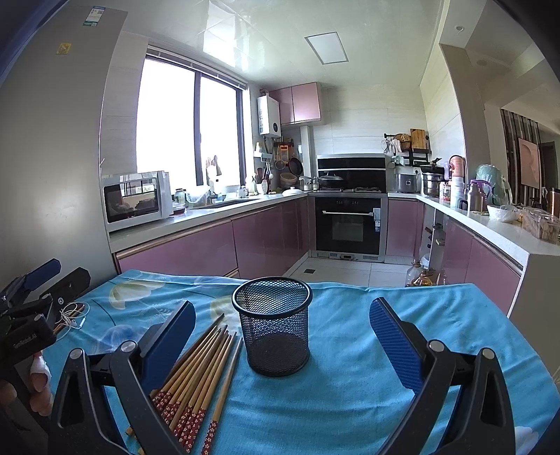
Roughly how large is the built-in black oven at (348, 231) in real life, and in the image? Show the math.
Real span ≈ 76.8 cm
Endpoints: (347, 259), (350, 193)
Span in pixels = sqrt((350 - 347)^2 + (259 - 193)^2) = 66 px
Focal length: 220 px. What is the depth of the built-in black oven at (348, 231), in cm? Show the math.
Distance = focal length * real span / span in pixels = 220 * 76.8 / 66 = 256.0 cm
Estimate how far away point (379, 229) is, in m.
2.211
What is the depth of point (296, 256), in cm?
235.6
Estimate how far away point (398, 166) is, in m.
2.349
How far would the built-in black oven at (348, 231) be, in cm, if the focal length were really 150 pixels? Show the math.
Distance = focal length * real span / span in pixels = 150 * 76.8 / 66 = 174.5 cm
